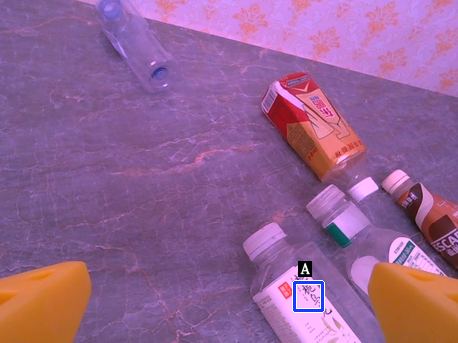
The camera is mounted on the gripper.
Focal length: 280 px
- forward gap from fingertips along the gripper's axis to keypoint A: 8.9 centimetres.
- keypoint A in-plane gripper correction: Right: 6.3 centimetres, down: 11.3 centimetres.
